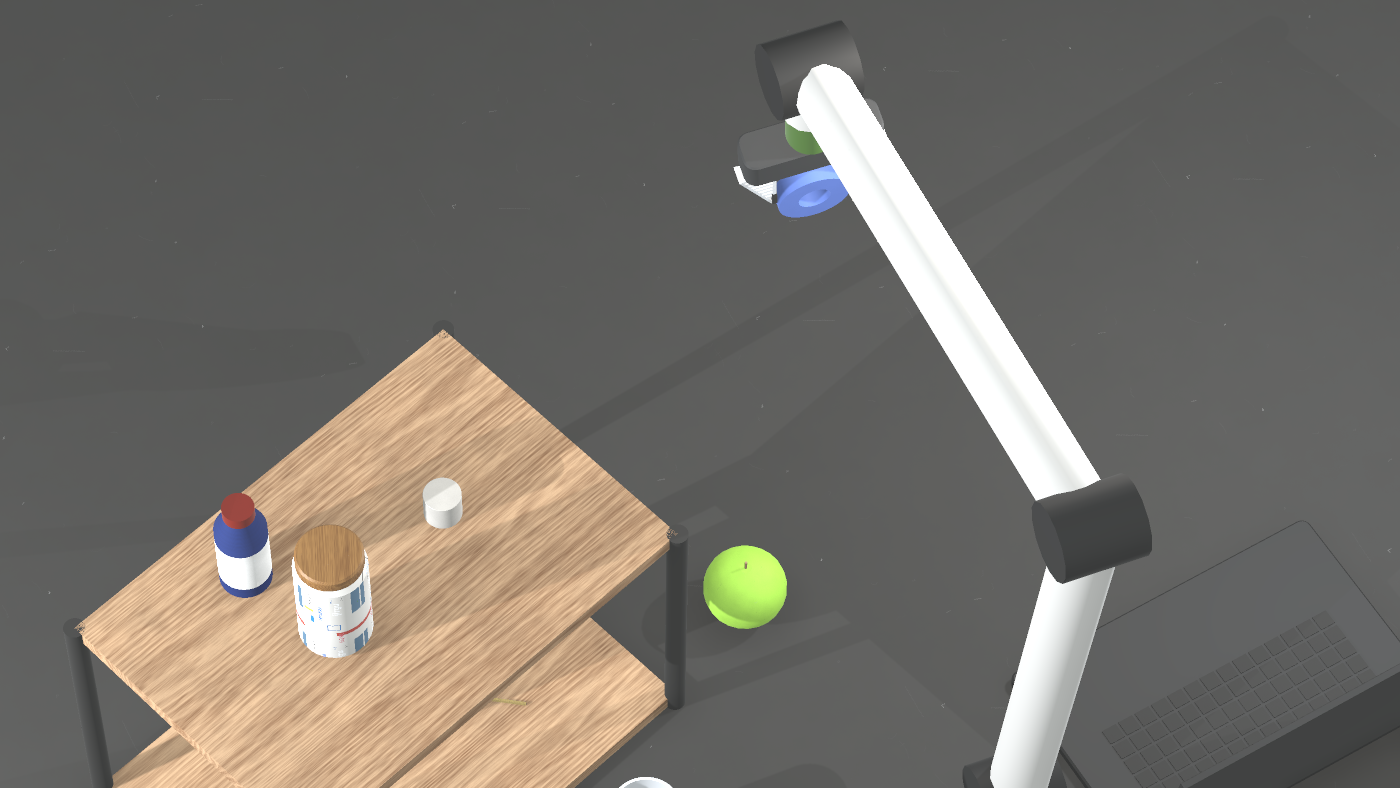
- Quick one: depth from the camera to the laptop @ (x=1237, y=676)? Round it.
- about 17 feet
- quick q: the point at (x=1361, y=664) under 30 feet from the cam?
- yes
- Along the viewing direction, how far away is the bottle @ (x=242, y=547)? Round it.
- about 15 feet
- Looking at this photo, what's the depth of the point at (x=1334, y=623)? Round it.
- about 17 feet
